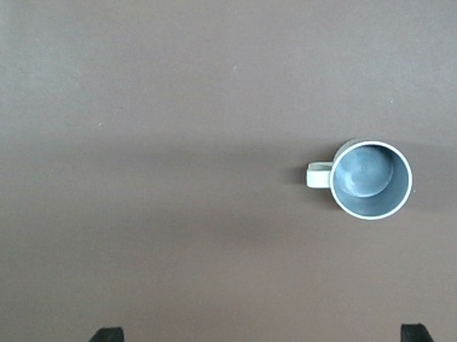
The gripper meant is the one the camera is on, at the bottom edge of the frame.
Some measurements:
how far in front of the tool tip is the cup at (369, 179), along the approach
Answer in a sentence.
In the pointing direction, the distance still to close between the jaws and the cup at (369, 179) is 40.9 centimetres.
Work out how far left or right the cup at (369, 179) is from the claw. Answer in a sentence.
The lateral move that lines the hand up with the cup at (369, 179) is 10.5 centimetres to the right.
